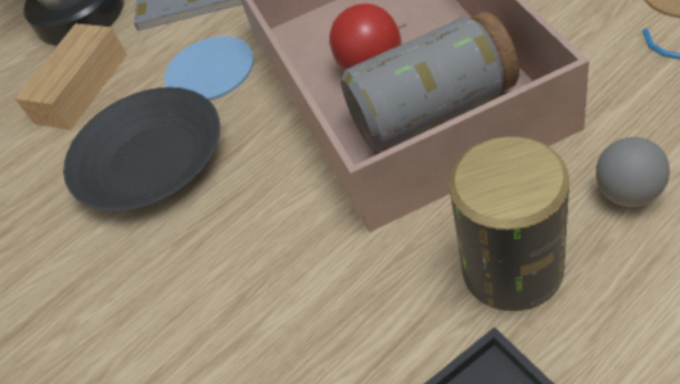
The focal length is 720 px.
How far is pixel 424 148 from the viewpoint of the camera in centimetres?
53.9

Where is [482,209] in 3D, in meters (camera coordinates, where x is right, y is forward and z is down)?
(0.087, 0.437, 0.011)

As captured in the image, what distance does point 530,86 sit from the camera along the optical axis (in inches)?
21.31

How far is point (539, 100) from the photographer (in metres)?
0.553

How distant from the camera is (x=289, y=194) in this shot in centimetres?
62.7

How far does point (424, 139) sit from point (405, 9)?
0.259m

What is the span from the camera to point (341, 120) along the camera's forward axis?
666 mm

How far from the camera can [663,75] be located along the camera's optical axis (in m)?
0.620

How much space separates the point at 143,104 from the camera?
0.717 meters

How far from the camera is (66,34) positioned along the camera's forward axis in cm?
82.1

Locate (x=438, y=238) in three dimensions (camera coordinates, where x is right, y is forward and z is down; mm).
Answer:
(78, 565, 36)

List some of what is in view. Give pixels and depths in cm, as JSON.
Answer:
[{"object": "ball", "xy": [633, 171], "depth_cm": 50.8}, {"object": "coaster", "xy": [211, 67], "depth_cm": 75.3}, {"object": "can", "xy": [510, 221], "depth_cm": 42.9}, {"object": "plate", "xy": [142, 148], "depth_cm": 69.8}]
